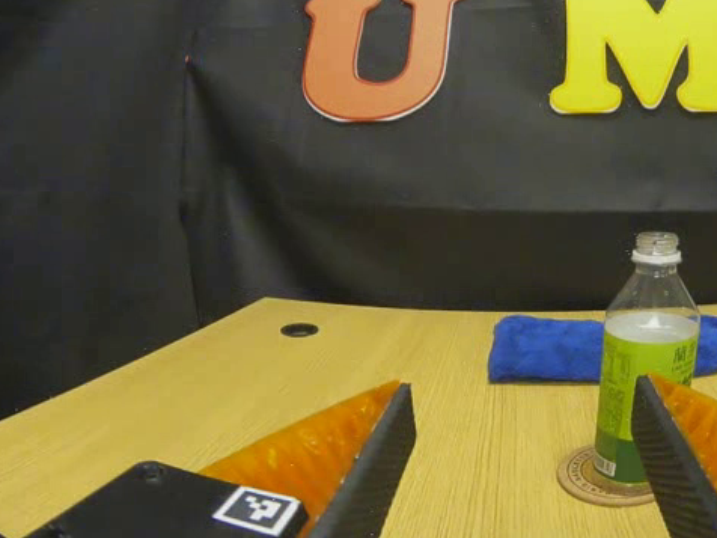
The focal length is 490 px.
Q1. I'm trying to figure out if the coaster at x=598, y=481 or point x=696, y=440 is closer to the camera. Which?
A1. point x=696, y=440

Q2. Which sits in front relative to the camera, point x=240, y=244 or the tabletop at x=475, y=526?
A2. the tabletop at x=475, y=526

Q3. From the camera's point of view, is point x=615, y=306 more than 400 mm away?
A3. no

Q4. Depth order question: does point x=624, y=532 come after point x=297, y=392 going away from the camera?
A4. no

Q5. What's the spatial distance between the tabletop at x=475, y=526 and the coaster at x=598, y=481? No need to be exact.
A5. approximately 92 mm

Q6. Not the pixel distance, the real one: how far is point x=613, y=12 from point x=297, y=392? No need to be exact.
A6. approximately 696 mm

